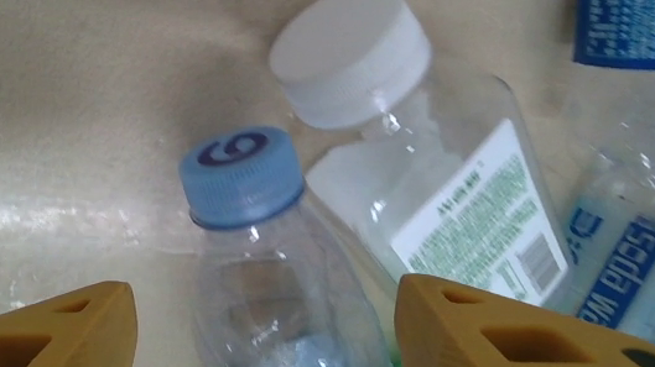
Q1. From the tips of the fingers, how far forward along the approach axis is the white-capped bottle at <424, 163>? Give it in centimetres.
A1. 5.3 cm

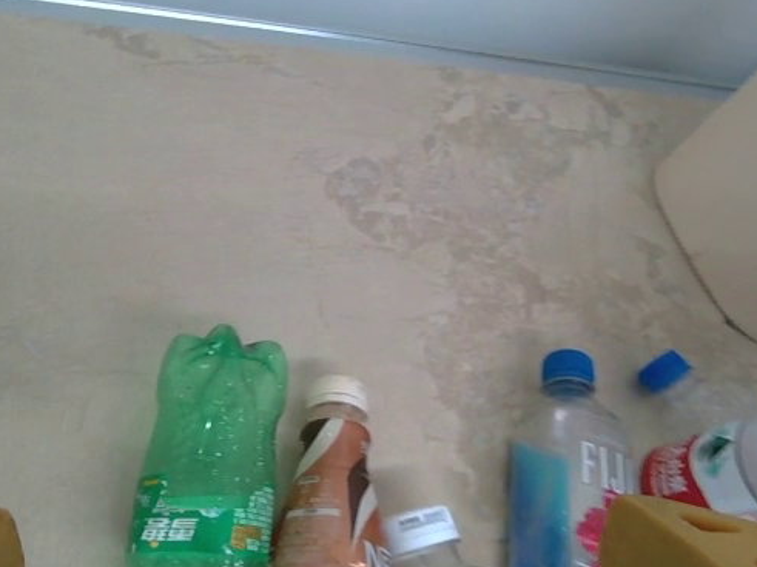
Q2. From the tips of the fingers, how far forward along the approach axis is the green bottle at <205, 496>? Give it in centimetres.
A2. 11.6 cm

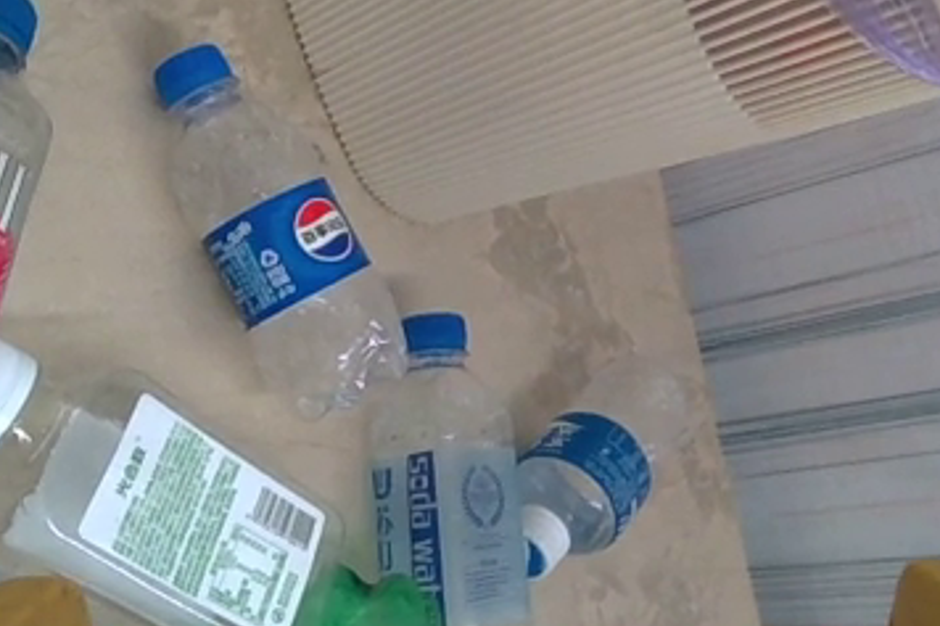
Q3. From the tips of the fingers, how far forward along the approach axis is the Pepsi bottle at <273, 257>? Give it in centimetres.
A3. 28.8 cm

